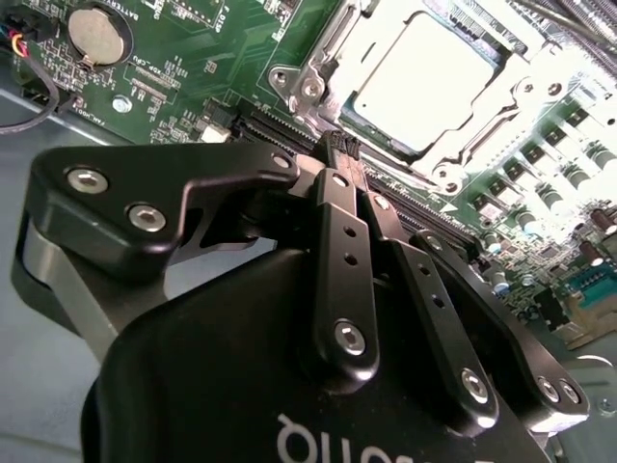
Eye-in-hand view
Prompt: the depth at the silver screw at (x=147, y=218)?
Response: ~2.9 inches.

